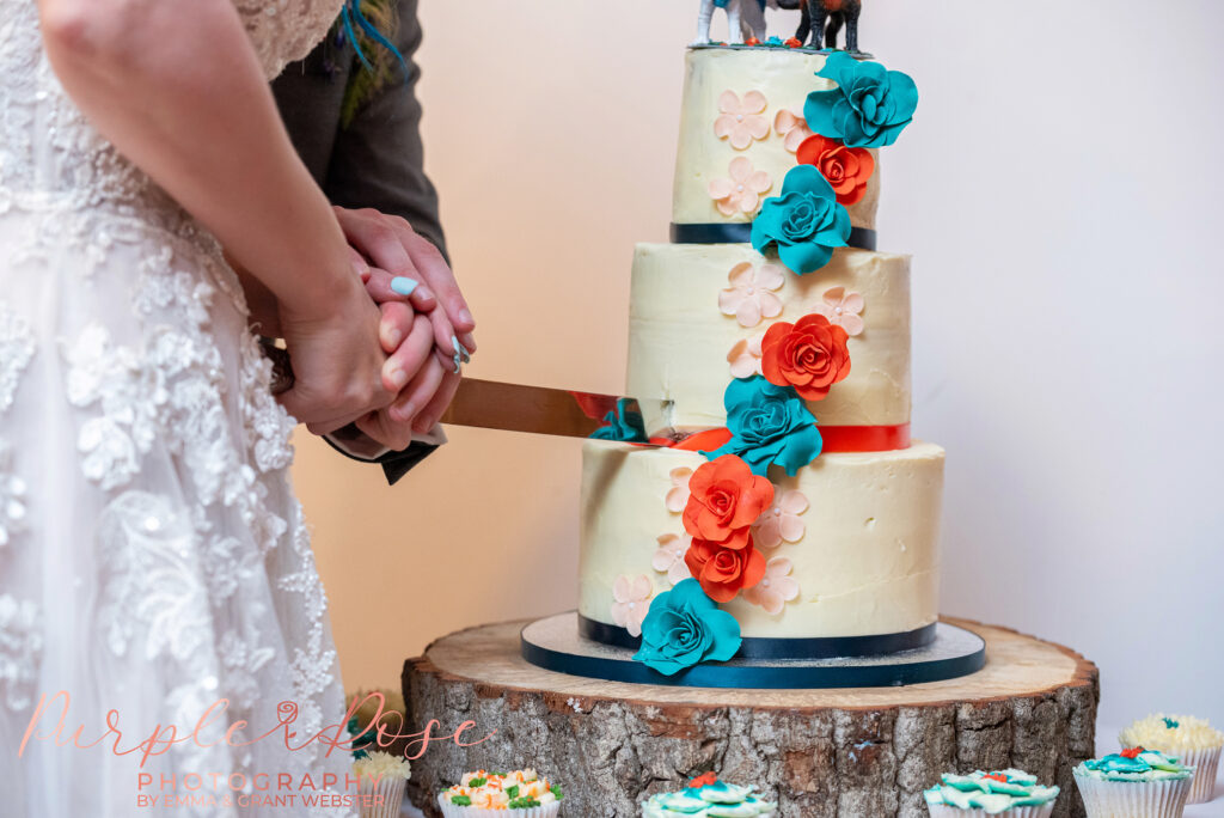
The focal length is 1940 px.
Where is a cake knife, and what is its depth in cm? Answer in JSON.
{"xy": [507, 409], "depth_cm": 135.8}
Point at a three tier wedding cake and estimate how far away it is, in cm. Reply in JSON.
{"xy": [770, 390], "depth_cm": 135.4}
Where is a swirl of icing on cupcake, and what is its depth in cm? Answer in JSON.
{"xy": [502, 789], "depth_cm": 127.0}
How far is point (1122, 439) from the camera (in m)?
1.825
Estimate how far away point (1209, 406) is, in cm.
179.9
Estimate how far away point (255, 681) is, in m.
0.951
